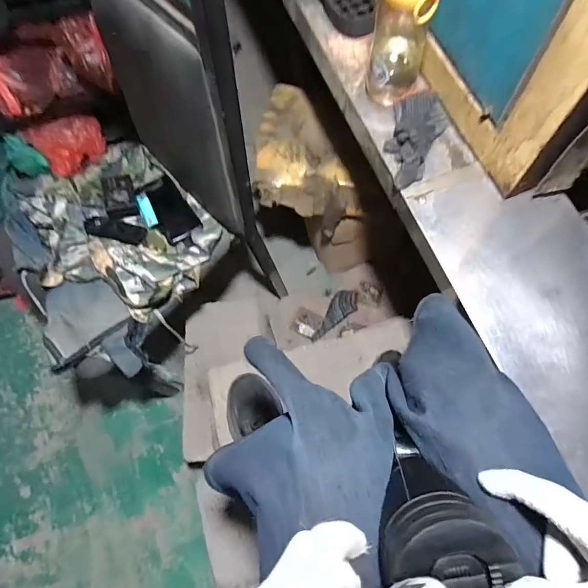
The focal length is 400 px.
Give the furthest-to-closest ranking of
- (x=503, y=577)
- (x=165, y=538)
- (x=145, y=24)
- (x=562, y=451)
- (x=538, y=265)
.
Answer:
1. (x=165, y=538)
2. (x=145, y=24)
3. (x=538, y=265)
4. (x=562, y=451)
5. (x=503, y=577)

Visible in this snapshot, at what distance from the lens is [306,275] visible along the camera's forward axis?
4.339 ft

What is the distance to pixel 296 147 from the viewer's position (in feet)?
3.054

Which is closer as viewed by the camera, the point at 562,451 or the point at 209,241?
the point at 562,451

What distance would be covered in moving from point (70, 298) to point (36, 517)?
71.6cm

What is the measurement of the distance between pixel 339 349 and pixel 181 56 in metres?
0.655

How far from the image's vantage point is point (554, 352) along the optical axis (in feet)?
1.586

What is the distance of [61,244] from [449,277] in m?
0.738

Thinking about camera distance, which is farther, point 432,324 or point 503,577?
point 432,324

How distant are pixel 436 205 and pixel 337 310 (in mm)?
633

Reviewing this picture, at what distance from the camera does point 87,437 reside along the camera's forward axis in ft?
3.872

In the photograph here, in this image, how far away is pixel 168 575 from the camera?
1.051 metres

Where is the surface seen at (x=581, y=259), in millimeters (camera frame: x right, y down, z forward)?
(379, -44, 517)

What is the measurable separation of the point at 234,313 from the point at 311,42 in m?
0.617

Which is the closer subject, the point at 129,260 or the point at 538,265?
the point at 538,265

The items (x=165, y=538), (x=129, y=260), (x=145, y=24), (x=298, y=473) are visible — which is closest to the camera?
(x=298, y=473)

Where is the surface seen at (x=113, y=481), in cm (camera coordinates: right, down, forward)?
(-49.7, 52.0, 112.5)

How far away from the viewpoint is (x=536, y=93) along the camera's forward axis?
1.446 feet

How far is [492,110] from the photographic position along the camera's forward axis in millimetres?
517

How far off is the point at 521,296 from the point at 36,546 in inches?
51.40

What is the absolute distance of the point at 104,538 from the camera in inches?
42.01

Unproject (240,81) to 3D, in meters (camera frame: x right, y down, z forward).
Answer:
(-0.220, -0.883, 1.705)

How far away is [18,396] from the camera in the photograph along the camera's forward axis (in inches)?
48.58
